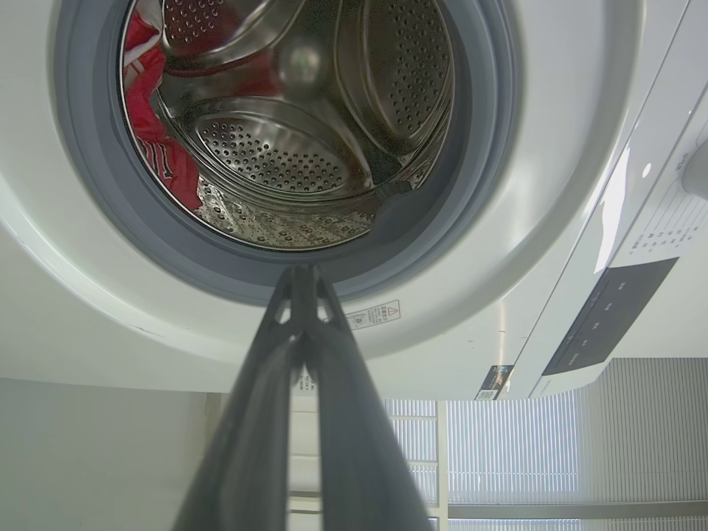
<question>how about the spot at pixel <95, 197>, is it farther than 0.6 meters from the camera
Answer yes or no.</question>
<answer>no</answer>
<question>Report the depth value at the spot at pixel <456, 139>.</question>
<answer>0.288 meters</answer>
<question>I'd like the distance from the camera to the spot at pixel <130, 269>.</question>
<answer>0.339 meters</answer>
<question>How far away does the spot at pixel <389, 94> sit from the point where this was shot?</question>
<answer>0.611 meters</answer>
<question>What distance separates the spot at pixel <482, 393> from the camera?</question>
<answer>0.450 meters</answer>
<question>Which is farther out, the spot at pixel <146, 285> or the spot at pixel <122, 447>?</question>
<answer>the spot at pixel <122, 447></answer>
